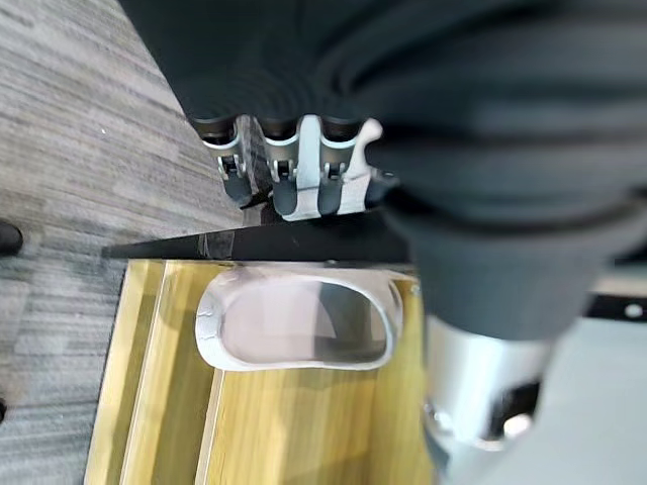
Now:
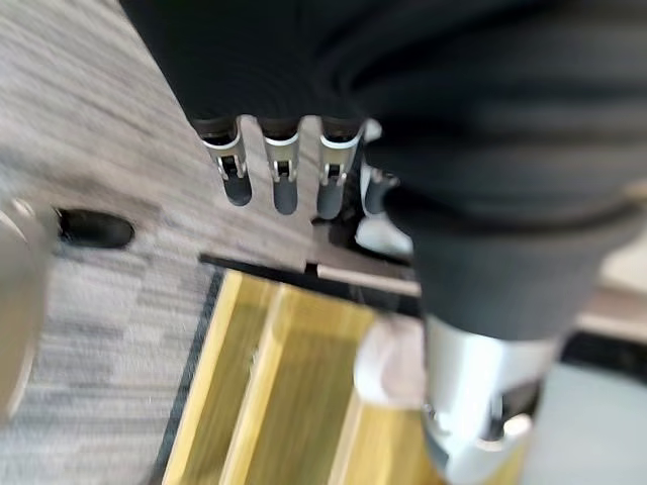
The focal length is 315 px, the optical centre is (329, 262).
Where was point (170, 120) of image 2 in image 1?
[46, 103]
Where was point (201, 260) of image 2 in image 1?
[105, 255]
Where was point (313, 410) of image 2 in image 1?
hidden
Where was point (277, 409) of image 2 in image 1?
[180, 403]
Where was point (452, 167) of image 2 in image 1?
on the gripper
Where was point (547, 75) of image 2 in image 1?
on the gripper
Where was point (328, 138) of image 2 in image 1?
on the gripper
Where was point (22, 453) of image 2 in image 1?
out of view
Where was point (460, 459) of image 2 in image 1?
on the gripper
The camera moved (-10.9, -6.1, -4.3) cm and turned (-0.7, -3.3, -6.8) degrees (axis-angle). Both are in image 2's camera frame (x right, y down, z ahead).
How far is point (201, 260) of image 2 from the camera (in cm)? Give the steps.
Match in image 1: (105, 255)
Lens distortion: small
Without the rotation = (105, 255) rotated by (0.7, 3.3, 6.8) degrees = (134, 227)
Shift in x = 134 - 201 = -67 px
Pixels from centre = 134 - 329 = -195 px
Depth = (focal length × move right - pixels from centre × move ahead) / shift = (315 × (-10.9) - (-195) × (-4.3)) / (-67) = (-3433.5 - 838.5) / (-67) = -4272 / (-67) = 63.8 cm
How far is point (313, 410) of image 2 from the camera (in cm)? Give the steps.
Match in image 1: hidden, so can't triangulate
Depth ≈ 49.5 cm
